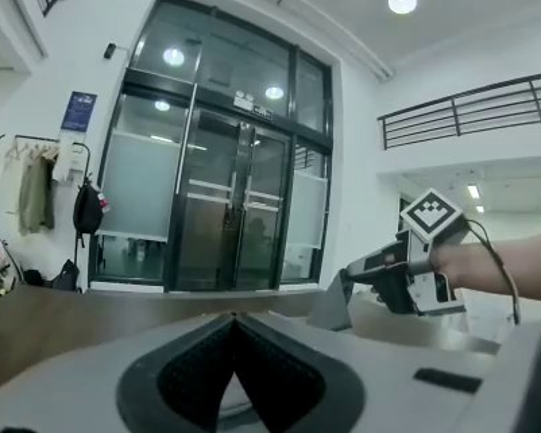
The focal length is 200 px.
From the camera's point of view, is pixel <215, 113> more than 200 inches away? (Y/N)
N.

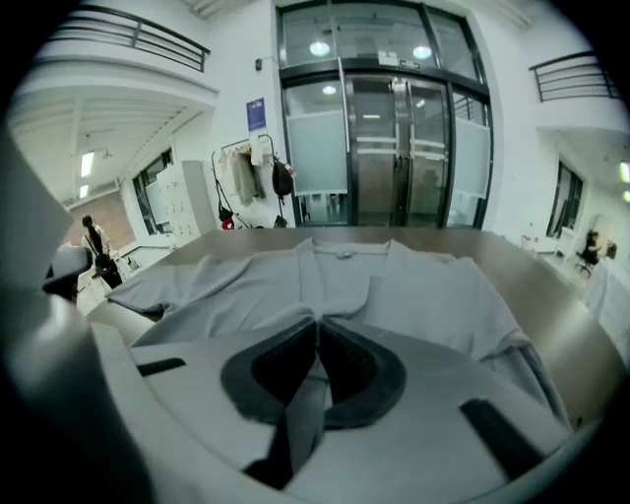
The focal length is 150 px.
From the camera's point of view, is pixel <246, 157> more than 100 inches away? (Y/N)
N.

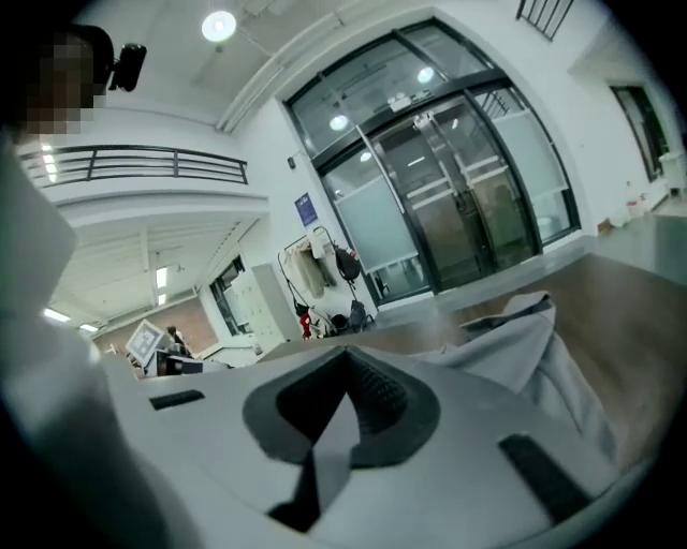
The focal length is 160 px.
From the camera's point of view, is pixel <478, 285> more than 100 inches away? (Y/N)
N.

